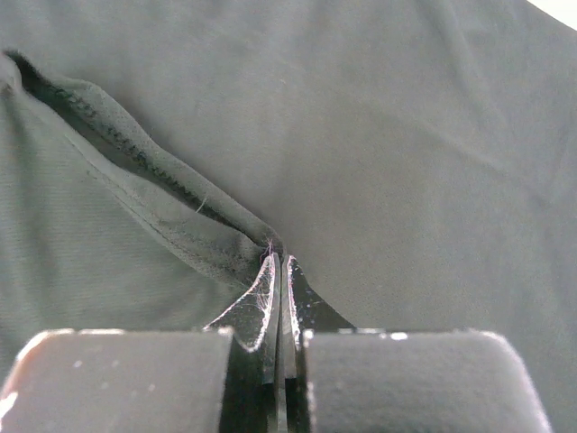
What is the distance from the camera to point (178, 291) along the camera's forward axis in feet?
0.52

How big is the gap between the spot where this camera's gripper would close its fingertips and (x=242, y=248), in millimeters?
19

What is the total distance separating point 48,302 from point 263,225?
0.10m

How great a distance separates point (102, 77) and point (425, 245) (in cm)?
17.3

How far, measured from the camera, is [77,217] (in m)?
0.15

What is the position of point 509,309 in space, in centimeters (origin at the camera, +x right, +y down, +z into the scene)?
(12.2, 5.0, 19.0)

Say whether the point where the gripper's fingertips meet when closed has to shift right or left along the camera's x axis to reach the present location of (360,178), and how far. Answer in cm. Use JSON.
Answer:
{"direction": "right", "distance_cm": 3.8}

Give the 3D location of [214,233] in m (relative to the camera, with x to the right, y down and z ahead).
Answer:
(-0.032, 0.007, 0.153)

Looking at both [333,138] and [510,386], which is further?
[333,138]

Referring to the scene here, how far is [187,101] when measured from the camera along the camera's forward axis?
0.524 feet

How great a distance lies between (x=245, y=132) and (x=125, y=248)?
75 mm

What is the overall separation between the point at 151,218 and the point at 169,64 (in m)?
0.07

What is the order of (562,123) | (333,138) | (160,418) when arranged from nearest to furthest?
(160,418) < (333,138) < (562,123)

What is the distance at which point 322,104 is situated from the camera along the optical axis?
173mm

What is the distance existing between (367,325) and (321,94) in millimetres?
116

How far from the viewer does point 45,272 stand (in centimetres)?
14.7

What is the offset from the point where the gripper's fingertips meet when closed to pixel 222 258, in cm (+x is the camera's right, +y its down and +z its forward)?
(-2.6, -0.3, 0.5)

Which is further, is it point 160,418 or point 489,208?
point 489,208

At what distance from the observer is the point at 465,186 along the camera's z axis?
0.19m

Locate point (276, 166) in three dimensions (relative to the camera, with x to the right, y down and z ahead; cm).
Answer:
(-0.5, -2.4, 16.7)

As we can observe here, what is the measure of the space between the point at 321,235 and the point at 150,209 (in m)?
0.08

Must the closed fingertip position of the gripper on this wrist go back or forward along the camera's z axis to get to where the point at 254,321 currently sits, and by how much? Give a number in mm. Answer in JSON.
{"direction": "back", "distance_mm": 66}

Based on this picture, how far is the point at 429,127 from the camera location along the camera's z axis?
184 mm

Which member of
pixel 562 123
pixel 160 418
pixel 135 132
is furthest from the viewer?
pixel 562 123

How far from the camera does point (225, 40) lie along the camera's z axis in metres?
0.16

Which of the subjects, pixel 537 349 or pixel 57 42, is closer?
pixel 57 42

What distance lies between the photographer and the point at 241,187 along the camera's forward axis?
0.536ft
